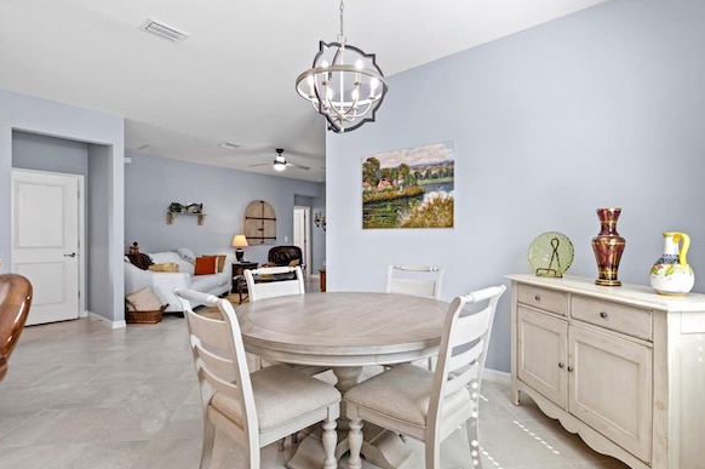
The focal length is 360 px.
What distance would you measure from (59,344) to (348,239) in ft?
10.3

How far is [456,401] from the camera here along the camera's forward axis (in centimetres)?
146

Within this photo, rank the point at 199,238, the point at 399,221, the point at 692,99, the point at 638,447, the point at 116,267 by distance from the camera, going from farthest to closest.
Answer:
the point at 199,238 > the point at 116,267 > the point at 399,221 > the point at 692,99 > the point at 638,447

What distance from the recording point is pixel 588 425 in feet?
5.84

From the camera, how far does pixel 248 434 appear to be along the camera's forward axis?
4.14ft

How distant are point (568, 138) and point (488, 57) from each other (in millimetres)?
904

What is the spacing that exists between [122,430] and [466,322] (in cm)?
204

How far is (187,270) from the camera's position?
643 centimetres

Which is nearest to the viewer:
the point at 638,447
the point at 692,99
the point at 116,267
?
the point at 638,447

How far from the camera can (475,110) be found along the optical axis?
9.51 feet

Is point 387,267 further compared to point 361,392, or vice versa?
point 387,267

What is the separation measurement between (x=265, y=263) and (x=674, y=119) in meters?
7.48

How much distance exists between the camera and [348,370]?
1.82m

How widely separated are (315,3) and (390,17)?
1.71 feet

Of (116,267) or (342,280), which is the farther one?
(116,267)

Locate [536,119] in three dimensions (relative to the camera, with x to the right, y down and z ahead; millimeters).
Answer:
(1308, -818, 2614)

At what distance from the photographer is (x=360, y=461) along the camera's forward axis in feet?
5.40

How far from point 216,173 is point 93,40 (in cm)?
504

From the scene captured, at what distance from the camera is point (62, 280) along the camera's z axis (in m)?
4.68

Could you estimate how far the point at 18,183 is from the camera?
14.2 ft

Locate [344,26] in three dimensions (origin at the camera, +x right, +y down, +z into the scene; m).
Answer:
(-0.06, -1.46, 2.58)

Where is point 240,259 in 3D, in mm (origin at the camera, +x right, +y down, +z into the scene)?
(-2304, 529, 7475)

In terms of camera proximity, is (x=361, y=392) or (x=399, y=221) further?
(x=399, y=221)
